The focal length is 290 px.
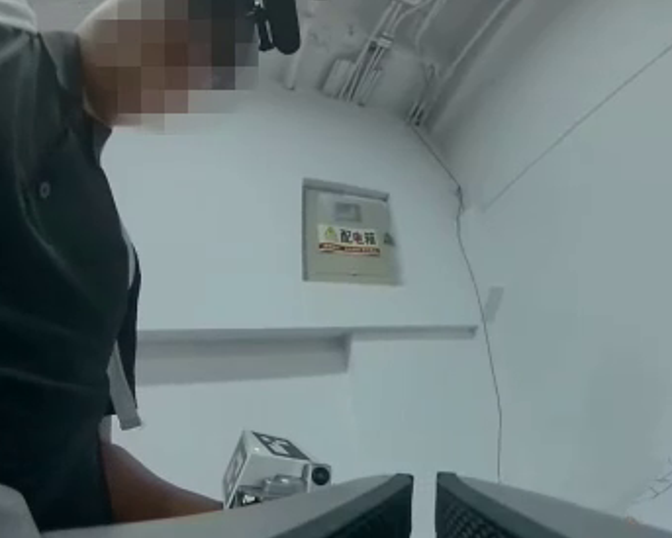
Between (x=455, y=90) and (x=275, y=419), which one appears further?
(x=455, y=90)

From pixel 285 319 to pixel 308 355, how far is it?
0.214m

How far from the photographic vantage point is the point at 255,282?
121.4cm

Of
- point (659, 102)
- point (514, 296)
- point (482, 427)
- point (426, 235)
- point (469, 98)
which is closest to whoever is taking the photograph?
point (659, 102)

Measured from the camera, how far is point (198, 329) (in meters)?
1.090

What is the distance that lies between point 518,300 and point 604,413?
2.204 feet

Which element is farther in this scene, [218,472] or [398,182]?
[398,182]

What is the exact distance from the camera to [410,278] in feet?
4.580

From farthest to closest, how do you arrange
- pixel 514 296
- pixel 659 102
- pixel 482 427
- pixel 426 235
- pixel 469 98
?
pixel 469 98 > pixel 426 235 > pixel 514 296 > pixel 482 427 > pixel 659 102

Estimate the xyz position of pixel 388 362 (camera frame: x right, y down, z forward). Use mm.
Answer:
(216, 400, 1213)

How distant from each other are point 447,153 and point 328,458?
2.000m

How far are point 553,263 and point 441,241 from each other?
2.030 ft

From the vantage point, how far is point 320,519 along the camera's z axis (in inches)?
2.65

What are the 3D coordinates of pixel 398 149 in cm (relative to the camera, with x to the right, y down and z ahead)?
(36.8, -77.6, 187.5)

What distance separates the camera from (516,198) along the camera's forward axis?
1.346m

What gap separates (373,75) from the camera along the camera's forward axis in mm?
1846

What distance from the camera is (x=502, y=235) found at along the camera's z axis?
1.412 meters

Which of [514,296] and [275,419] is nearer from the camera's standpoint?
[275,419]

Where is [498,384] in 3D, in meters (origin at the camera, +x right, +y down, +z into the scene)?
(0.809, 0.576, 1.262)

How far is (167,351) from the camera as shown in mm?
1158

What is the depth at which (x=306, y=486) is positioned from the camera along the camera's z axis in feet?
0.820

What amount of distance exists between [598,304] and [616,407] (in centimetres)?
41.7

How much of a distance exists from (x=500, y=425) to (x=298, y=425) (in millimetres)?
973
